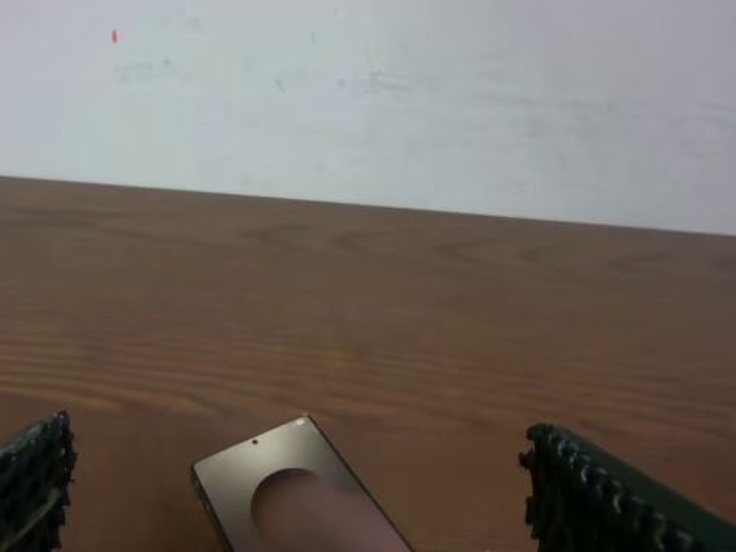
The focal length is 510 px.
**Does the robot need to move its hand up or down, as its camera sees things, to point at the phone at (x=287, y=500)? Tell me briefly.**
The answer is down.

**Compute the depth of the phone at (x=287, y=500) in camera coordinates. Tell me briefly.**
About 26.9 centimeters.

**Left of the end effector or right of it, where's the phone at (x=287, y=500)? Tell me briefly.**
It's left for the phone at (x=287, y=500).

